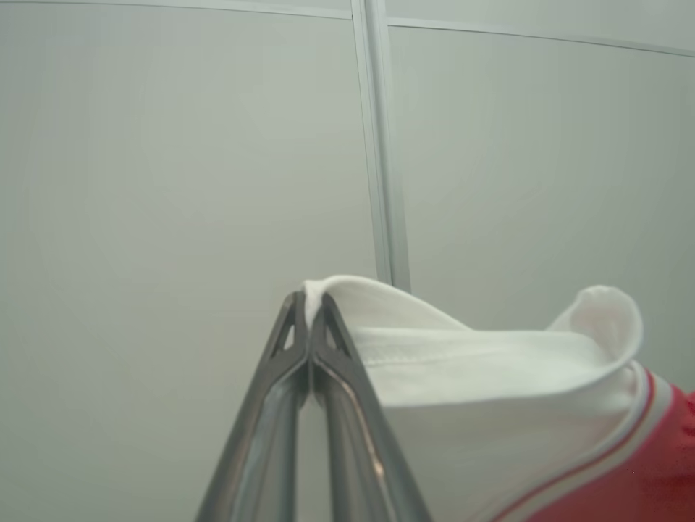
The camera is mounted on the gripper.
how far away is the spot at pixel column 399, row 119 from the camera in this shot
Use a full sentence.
From where the picture was taken, the spot at pixel column 399, row 119 is about 74.7 centimeters away.

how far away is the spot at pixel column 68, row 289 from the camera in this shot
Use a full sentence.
From where the picture was taken, the spot at pixel column 68, row 289 is about 53.5 centimeters away.

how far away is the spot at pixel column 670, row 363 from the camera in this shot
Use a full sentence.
From where the picture was taken, the spot at pixel column 670, row 363 is about 91.0 centimeters away.

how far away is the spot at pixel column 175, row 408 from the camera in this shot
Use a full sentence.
From where the picture was taken, the spot at pixel column 175, row 408 is about 57.1 centimeters away.

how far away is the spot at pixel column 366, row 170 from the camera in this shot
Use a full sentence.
From where the picture was taken, the spot at pixel column 366, row 170 is about 71.5 centimeters away.

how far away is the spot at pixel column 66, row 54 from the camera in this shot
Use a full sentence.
From where the picture was taken, the spot at pixel column 66, row 54 is about 56.5 centimeters away.

